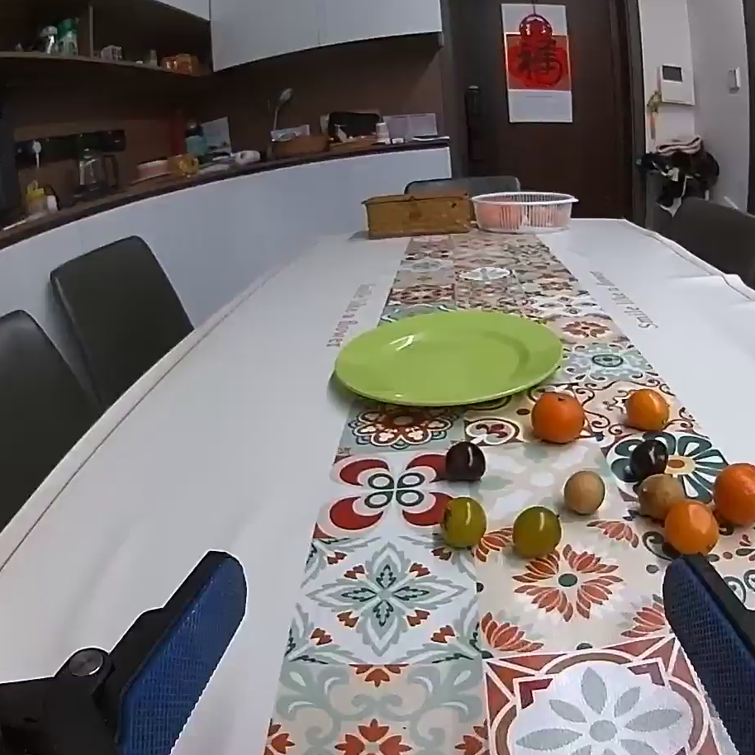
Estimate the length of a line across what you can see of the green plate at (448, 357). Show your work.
Real size ≈ 22.0 cm
Edge pixels: (335, 360), (563, 356)
Size in the image = √((563 - 335)² + (360 - 356)²) = 228 px
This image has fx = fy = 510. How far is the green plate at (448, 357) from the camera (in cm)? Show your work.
Depth = focal length × real size / size in the image = 510 × 22.0 / 228 = 49.2 cm
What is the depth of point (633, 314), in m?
0.61
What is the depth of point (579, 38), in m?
2.03
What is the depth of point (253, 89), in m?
1.95
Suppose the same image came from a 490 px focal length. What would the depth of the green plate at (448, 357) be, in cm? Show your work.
Depth = focal length × real size / size in the image = 490 × 22.0 / 228 = 47.3 cm
